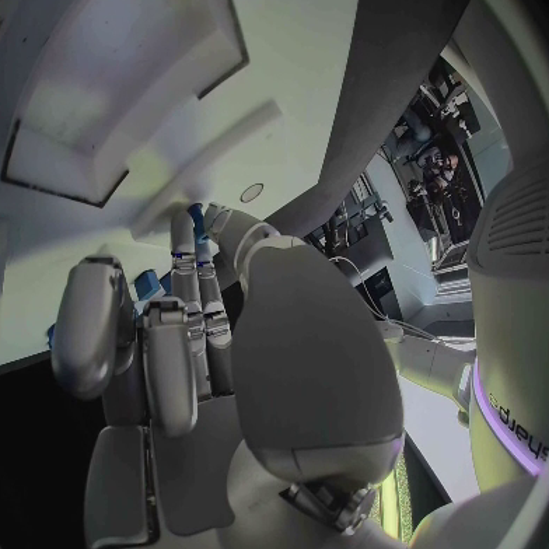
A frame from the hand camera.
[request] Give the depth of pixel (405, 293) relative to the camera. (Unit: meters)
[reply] Pixel (405, 293) appears at a camera distance of 2.51 m.
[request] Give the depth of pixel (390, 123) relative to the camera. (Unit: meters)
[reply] Pixel (390, 123) appears at a camera distance of 0.19 m.
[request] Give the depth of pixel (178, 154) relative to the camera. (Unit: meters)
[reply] Pixel (178, 154) appears at a camera distance of 0.08 m.
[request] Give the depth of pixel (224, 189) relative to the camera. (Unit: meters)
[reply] Pixel (224, 189) appears at a camera distance of 0.12 m.
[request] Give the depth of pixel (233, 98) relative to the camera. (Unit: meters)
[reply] Pixel (233, 98) appears at a camera distance of 0.07 m.
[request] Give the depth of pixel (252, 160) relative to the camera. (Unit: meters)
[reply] Pixel (252, 160) appears at a camera distance of 0.11 m.
